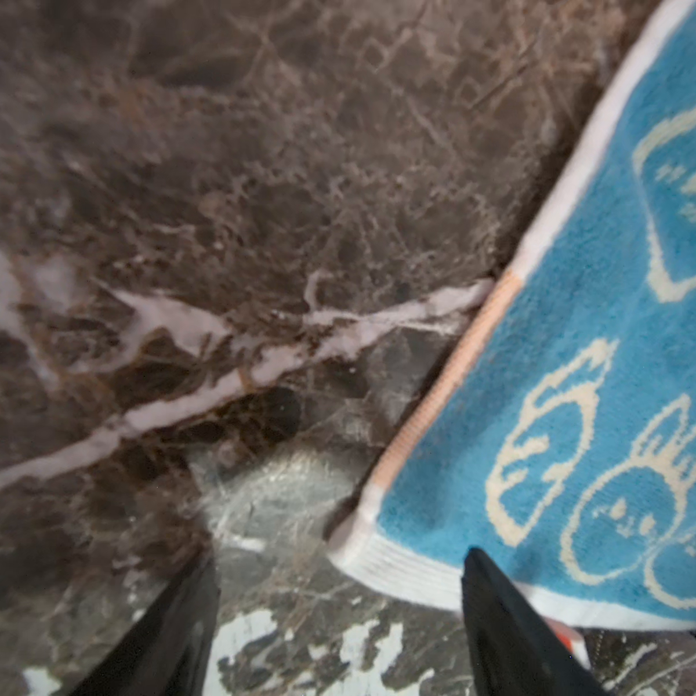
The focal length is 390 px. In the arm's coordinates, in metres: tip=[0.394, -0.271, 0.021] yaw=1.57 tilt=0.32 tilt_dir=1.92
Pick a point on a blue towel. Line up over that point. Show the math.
Blue towel: at (659, 424)
Spot straight below the gripper: (320, 536)
Offset right in the image ≈ 0.111 m
Offset up in the image ≈ 0.016 m
Image right, in the arm's axes = (cos(yaw), sin(yaw)) = (cos(1.57), sin(1.57)) = (0.001, 1.000)
Image up, in the arm's axes = (-sin(yaw), cos(yaw)) = (-1.000, 0.001)
Move = offset right × image right + offset up × image up = 0.111 × (0.001, 1.000) + 0.016 × (-1.000, 0.001) = (-0.016, 0.111) m
New position = tip + move = (0.394, -0.271) + (-0.016, 0.111) = (0.378, -0.160) m
Length of the move = √((-0.016)² + 0.111²) = 0.112 m
Already lined up (within 0.02 m)? 0.112 ≥ 0.02, so no
